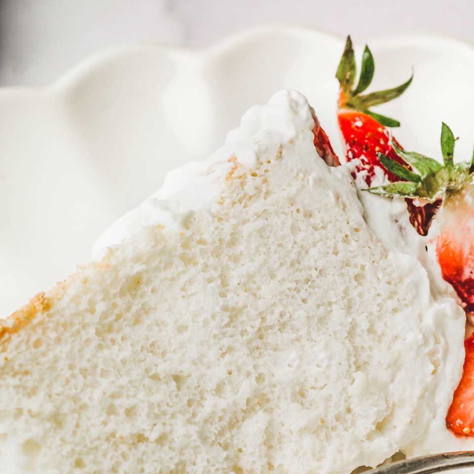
which nearer the halved strawberry at (362,117) or the fork tine at (407,471) - the fork tine
the strawberry green calyx at (430,170) observed depth - 9.5 inches
lens-to-pixel (288,270) distance - 9.1 inches
pixel (250,285) distance from lens - 9.0 inches
